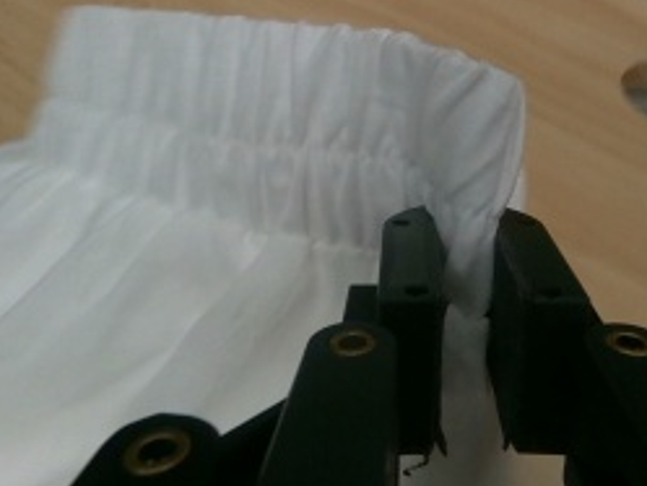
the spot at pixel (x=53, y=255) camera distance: 20.0 cm.
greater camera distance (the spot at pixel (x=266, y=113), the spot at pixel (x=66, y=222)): The spot at pixel (x=66, y=222).
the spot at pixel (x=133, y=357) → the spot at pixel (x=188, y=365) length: 1.7 cm.
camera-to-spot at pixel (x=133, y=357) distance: 17.7 cm.
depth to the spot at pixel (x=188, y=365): 17.4 cm.
